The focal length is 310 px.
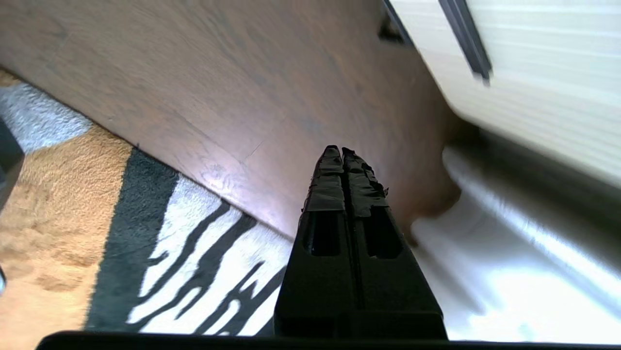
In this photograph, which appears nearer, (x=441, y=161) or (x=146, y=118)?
(x=146, y=118)

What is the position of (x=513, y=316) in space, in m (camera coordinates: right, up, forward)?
(0.442, -0.305, 0.678)

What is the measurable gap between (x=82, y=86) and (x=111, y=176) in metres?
0.154

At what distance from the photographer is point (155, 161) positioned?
0.559 metres

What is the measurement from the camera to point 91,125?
0.498 metres

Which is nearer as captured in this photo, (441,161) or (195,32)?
(195,32)

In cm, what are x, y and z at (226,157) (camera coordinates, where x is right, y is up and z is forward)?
(-16.5, 3.7, 60.7)

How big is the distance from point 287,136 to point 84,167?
0.358 meters

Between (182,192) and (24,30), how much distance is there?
32.3 cm

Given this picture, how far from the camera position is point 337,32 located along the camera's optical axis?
0.569 m

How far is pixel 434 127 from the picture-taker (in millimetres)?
751

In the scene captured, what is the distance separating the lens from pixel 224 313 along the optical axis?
781mm

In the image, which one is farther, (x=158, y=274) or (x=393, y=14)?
(x=158, y=274)

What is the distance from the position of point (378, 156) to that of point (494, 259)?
0.373 m

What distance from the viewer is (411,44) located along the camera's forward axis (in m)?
0.507

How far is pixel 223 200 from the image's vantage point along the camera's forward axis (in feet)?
2.105

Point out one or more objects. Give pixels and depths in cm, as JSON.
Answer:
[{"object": "patterned rug", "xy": [145, 253], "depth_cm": 63.3}]

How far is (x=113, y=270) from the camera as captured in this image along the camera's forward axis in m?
0.627
